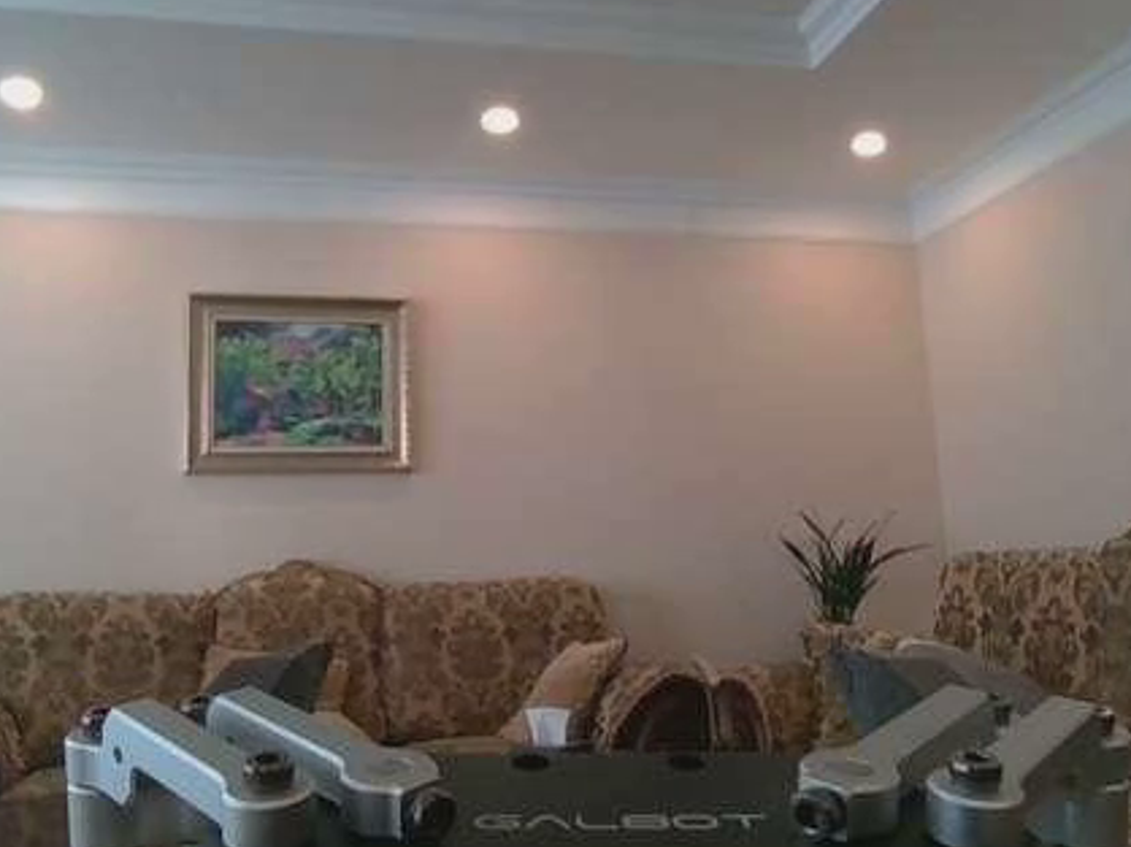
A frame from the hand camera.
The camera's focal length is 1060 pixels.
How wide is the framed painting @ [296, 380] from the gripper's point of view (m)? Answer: 0.777 meters
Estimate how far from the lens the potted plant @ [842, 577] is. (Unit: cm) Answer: 386.3 centimeters
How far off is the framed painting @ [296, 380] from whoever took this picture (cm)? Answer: 383.8 centimeters
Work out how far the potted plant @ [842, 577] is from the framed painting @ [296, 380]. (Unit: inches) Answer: 83.2 inches
